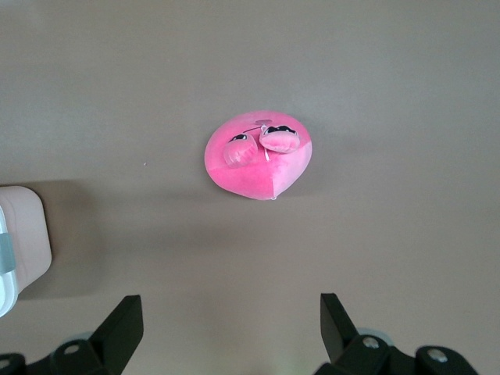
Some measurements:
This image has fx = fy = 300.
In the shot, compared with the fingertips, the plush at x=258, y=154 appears higher.
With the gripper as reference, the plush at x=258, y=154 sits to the right.
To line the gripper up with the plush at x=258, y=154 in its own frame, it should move 23 mm to the right and 77 mm up.
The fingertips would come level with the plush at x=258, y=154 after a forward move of 293 mm.
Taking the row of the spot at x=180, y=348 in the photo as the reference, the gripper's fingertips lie above it.
